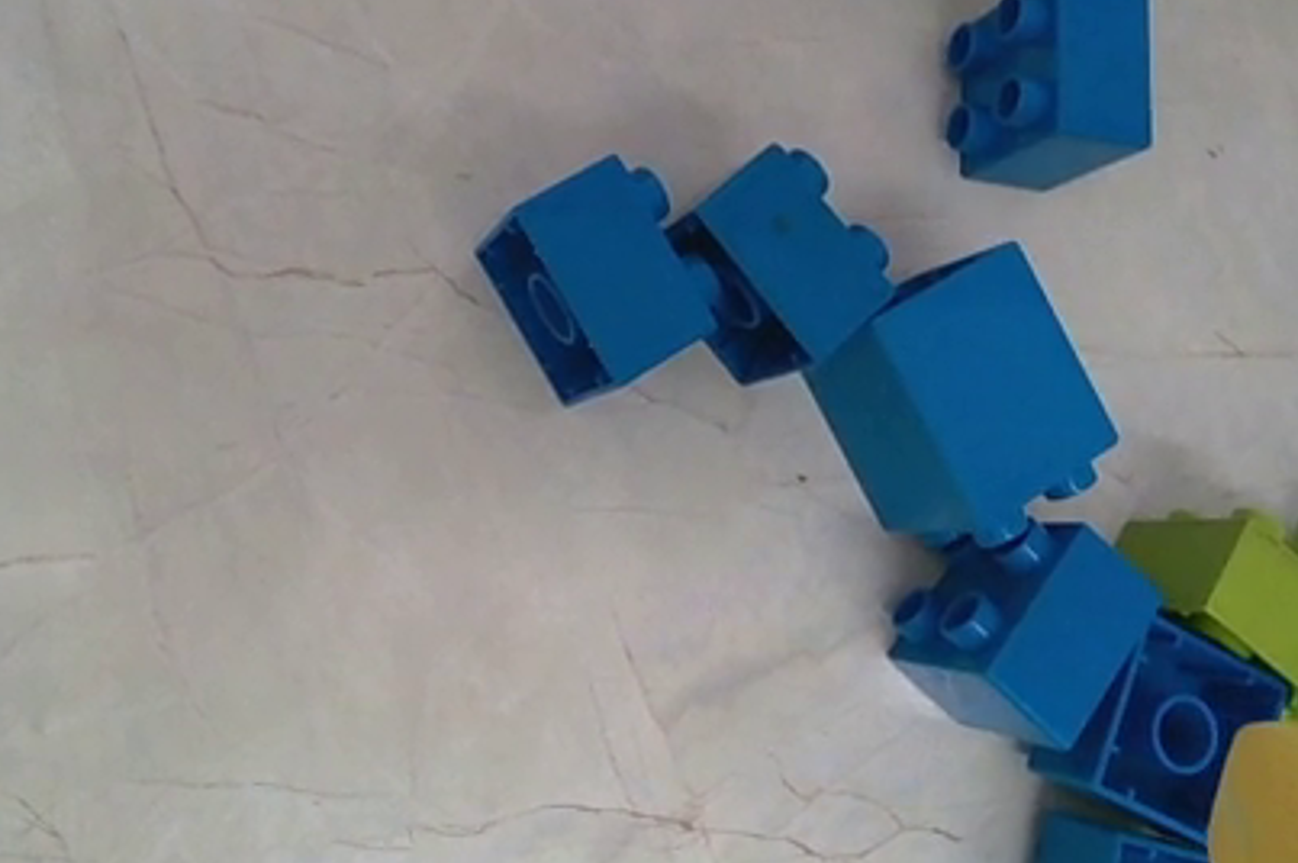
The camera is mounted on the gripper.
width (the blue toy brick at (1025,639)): 1.3 in.
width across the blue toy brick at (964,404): 1.6 in.
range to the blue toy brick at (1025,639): 7.8 in.
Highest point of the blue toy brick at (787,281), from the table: 1.2 in.
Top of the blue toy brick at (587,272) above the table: 1.2 in.
